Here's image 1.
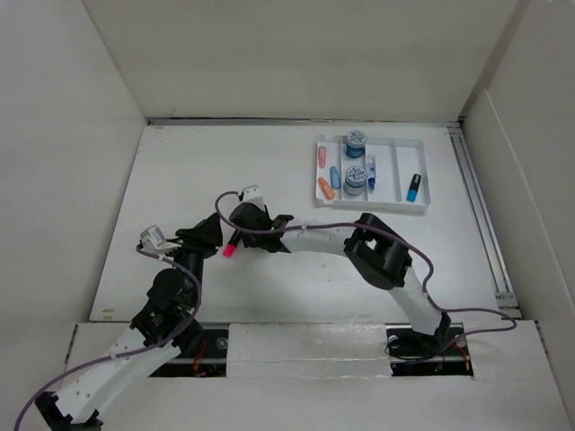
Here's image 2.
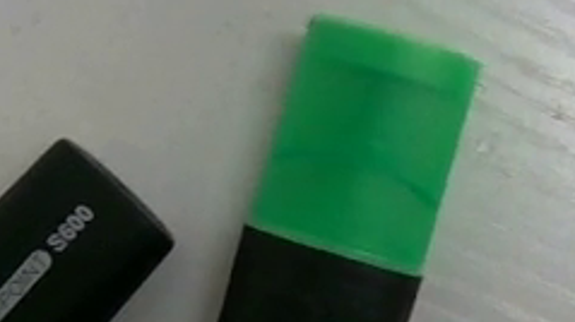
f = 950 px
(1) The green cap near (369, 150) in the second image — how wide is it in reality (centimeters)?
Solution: The physical width of the green cap near (369, 150) in the second image comes out to 2.5 cm.
